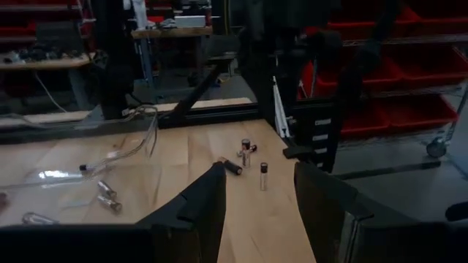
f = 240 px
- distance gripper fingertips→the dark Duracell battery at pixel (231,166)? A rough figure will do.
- 29 cm
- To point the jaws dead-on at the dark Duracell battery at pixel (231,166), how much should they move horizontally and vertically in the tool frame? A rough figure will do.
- 2 cm to the left / 13 cm down
